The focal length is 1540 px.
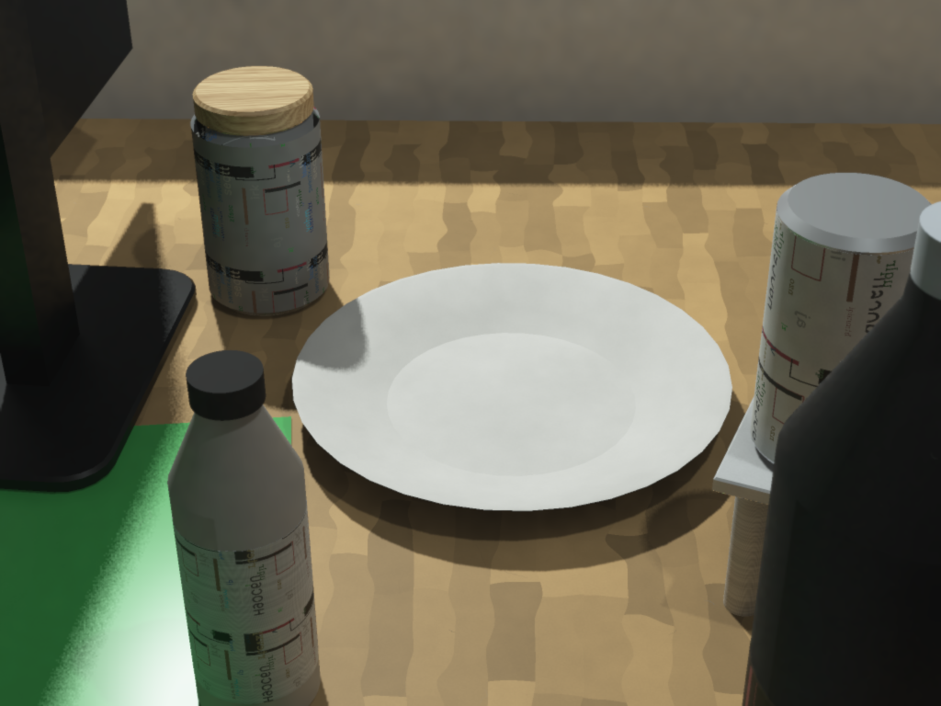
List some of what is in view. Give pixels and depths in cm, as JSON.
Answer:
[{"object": "bottle", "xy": [243, 542], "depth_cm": 61.2}]

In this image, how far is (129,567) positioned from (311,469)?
0.115 metres

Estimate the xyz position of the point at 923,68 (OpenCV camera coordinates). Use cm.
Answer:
(34.1, -21.4, 116.0)

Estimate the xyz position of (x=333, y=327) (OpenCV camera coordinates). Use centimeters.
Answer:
(-8.0, -1.5, 90.3)

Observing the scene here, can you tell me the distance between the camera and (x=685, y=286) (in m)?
0.982

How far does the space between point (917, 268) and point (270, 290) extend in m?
0.583

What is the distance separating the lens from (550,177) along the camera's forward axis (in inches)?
43.71

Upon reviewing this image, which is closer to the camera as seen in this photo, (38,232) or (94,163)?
(38,232)

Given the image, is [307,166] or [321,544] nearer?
[321,544]

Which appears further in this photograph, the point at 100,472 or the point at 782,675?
the point at 100,472

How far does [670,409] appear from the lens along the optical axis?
2.792ft

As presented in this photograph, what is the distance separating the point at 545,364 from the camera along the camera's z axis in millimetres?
901

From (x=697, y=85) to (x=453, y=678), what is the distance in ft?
2.027

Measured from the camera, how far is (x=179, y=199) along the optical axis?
1.085m

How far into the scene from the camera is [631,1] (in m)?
1.136

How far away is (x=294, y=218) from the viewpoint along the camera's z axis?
36.15 inches

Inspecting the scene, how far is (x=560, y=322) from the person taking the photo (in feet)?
3.058

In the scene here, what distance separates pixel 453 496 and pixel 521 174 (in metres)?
0.400
